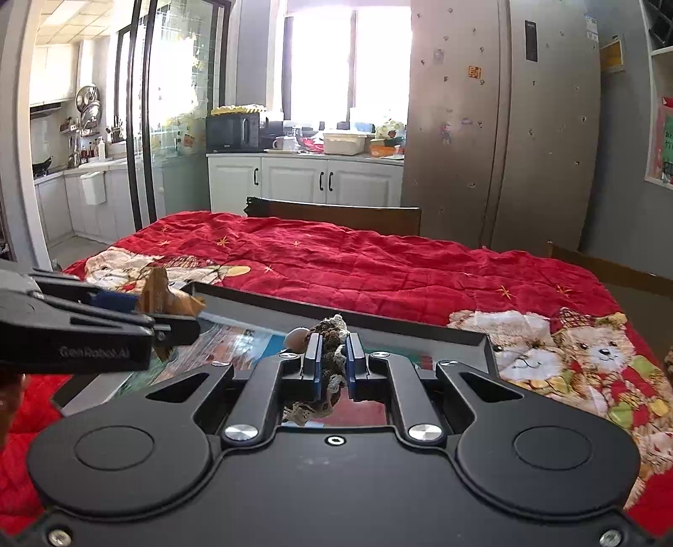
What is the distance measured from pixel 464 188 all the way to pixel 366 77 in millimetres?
1217

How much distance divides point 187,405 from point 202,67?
250.0 cm

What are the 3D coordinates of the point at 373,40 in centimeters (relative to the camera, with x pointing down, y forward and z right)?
(-155.7, 176.3, 27.4)

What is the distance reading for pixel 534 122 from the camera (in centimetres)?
102.6

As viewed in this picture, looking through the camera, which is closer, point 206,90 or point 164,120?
point 164,120

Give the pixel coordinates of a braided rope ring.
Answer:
(330, 349)

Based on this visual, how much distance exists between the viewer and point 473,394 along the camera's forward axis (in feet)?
0.219

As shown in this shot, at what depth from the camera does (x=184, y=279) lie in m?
0.405

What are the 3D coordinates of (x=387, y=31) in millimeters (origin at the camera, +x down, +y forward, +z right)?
(-1607, 1705, 368)

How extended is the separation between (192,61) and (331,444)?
2465 mm

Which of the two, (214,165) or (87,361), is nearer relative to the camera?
(87,361)

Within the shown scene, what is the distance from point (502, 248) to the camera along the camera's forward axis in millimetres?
1269

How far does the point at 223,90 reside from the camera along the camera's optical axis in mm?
2060

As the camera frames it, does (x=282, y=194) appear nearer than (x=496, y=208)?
No

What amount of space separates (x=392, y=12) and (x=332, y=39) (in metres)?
0.490

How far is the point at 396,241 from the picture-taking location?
538 mm

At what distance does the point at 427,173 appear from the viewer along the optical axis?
4.172ft

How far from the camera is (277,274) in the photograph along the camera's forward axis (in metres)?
0.436
